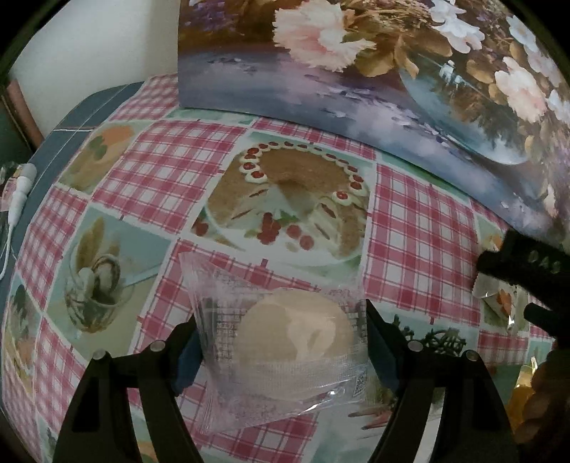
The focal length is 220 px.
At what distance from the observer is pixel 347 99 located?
157mm

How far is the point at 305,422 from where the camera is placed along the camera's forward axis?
0.095 metres

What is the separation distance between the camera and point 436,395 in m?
0.098

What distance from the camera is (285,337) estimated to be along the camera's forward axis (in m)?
0.085

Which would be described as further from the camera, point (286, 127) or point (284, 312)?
point (286, 127)

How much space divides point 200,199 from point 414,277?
16.4 centimetres

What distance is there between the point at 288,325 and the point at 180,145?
0.605 ft

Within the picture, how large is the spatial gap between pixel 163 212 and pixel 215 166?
5.6cm

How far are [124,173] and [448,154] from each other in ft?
1.027

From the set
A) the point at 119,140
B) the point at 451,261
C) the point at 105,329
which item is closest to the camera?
the point at 105,329

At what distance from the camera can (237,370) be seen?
0.266 ft

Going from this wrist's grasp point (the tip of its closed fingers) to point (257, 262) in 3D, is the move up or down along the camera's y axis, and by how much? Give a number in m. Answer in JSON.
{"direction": "up", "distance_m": 0.024}

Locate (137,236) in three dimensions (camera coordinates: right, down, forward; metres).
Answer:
(-0.108, -0.006, 0.135)

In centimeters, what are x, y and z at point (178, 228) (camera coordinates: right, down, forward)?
(-7.3, -1.1, 13.9)

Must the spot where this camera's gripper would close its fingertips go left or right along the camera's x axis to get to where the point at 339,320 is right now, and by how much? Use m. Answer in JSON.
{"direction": "right", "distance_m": 0.024}

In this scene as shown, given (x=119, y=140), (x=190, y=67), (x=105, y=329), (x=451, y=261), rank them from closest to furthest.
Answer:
1. (x=105, y=329)
2. (x=451, y=261)
3. (x=190, y=67)
4. (x=119, y=140)

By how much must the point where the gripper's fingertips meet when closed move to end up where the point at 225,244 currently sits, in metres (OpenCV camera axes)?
(-0.037, -0.035, 0.005)

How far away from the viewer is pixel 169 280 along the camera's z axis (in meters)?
0.125

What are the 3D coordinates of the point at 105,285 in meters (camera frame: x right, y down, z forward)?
(-0.130, 0.030, 0.119)

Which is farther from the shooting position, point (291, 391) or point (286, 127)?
point (286, 127)

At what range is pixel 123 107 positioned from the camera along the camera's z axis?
0.220 meters

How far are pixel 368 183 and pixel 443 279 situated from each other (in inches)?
3.84

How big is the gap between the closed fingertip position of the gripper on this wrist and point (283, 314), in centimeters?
4.1

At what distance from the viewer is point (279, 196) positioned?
6.03 inches

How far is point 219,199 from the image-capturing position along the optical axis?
0.150 metres

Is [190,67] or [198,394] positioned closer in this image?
[198,394]

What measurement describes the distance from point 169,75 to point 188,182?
0.921ft
